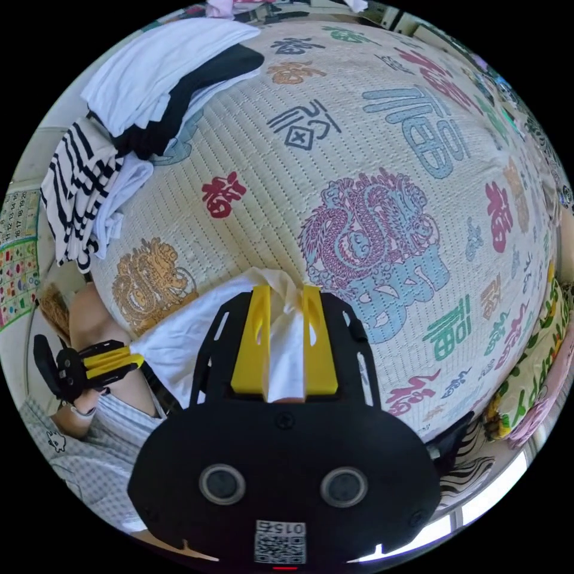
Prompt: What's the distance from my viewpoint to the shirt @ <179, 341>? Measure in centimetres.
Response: About 21.1 centimetres.

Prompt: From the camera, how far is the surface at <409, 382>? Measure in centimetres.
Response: Roughly 21.0 centimetres from the viewpoint.

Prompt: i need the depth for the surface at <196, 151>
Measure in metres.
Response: About 0.143 metres.

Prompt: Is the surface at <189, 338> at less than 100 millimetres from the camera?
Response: no

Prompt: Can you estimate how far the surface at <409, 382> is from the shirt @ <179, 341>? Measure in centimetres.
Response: Roughly 36.5 centimetres in a straight line.

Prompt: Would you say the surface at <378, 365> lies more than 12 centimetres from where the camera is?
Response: yes

